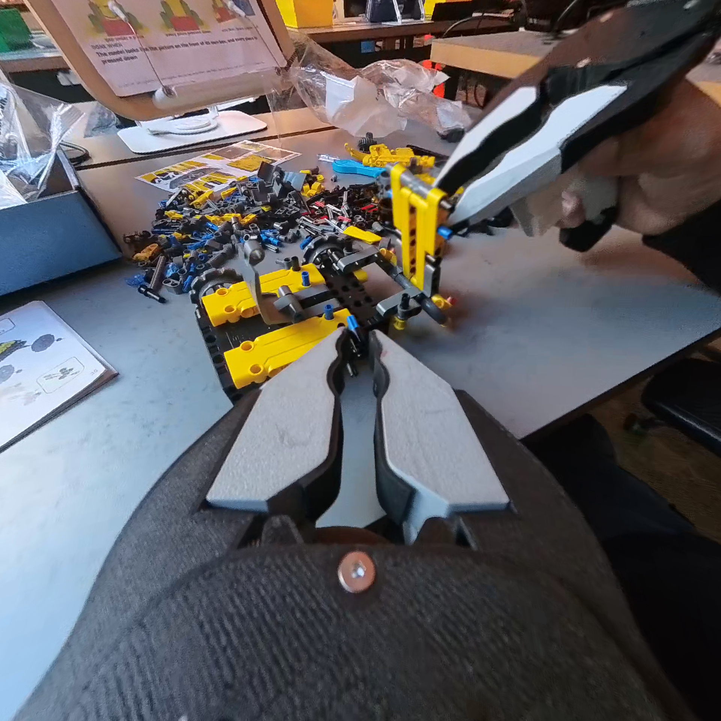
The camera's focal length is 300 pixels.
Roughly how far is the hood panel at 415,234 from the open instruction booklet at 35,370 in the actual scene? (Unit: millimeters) I get 255 millimeters.
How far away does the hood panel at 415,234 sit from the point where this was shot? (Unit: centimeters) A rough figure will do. Its depth is about 17 centimeters.
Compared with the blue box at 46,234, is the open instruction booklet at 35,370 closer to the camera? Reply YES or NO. YES
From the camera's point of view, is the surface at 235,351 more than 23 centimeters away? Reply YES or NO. NO
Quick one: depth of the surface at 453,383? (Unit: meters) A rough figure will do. Its depth is about 0.19 meters.
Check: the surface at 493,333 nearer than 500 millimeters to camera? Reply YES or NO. YES
